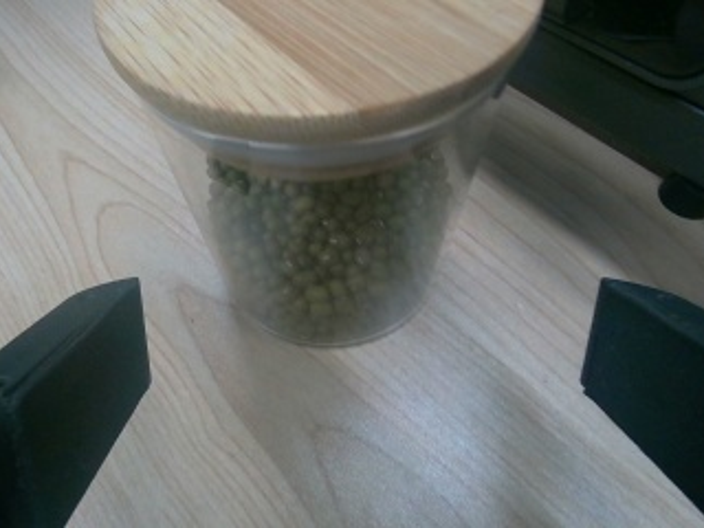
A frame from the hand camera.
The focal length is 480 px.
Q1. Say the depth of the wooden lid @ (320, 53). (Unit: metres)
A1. About 0.055 metres.

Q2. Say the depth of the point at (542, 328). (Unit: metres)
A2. About 0.117 metres.

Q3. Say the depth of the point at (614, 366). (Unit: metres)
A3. About 0.076 metres.

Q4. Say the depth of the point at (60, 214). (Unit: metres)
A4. About 0.134 metres.

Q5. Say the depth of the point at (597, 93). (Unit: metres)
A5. About 0.131 metres.

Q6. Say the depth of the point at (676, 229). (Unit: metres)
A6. About 0.131 metres.

